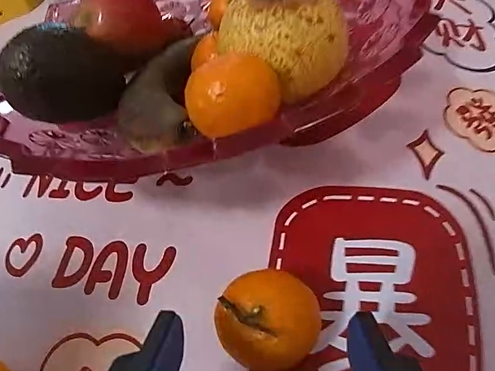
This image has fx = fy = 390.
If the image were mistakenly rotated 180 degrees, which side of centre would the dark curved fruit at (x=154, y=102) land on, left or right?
Right
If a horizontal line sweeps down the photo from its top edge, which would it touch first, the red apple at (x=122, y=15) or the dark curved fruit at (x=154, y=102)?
The red apple
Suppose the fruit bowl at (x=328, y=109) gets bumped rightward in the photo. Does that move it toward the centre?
No
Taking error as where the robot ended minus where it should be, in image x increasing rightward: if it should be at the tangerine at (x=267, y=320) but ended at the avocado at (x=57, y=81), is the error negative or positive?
Negative
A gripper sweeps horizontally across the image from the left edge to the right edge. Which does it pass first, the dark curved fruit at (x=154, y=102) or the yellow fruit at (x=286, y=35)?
The dark curved fruit
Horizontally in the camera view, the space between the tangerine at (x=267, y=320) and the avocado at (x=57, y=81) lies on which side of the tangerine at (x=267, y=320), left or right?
Left
